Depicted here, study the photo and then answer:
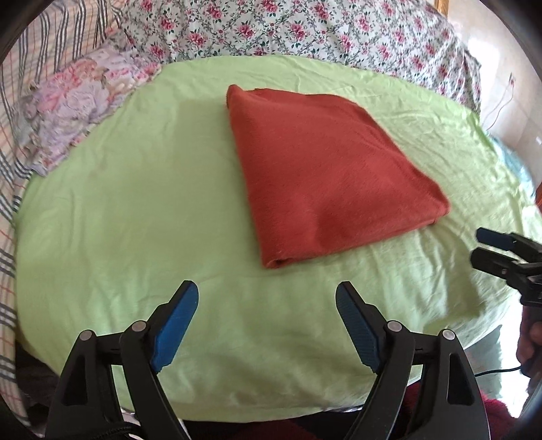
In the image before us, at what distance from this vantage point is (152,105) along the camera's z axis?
0.362 m

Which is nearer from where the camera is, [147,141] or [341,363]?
[341,363]

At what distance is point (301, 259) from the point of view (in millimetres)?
182

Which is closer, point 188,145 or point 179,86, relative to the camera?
point 188,145

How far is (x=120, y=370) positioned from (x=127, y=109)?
53.2cm

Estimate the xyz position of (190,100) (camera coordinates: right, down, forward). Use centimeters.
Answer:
(-16.6, -27.5, 36.5)

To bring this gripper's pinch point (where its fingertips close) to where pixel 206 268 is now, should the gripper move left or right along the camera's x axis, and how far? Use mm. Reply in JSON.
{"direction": "left", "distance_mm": 54}

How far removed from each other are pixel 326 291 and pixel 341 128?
220mm

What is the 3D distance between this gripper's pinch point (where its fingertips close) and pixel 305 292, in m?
0.053

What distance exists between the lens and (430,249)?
19.8 centimetres

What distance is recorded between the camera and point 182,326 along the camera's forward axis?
0.281 feet

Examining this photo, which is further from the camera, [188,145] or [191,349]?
[188,145]

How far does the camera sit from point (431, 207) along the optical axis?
19.9 centimetres

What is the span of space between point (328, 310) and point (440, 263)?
0.538 ft

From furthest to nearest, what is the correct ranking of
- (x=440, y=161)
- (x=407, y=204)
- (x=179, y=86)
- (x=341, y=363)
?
(x=179, y=86) > (x=440, y=161) > (x=407, y=204) > (x=341, y=363)

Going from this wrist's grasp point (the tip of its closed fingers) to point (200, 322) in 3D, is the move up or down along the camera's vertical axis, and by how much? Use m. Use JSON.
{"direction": "down", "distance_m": 0.041}

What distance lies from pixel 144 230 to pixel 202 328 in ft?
0.412

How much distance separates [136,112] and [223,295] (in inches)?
18.06

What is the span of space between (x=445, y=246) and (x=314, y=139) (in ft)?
0.728

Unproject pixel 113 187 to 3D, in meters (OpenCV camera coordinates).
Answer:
(-0.223, -0.060, 0.238)

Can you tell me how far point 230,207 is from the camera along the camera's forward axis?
21.9 cm

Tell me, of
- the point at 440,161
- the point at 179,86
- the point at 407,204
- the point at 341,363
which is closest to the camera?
the point at 341,363

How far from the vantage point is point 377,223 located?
7.17 inches

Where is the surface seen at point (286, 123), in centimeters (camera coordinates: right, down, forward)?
(2.4, -13.6, 24.6)

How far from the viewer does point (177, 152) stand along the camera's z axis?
0.903ft

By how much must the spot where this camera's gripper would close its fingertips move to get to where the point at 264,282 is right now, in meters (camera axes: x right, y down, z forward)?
(-0.003, 0.011, 0.041)

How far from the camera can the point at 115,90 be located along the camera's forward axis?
35.1cm
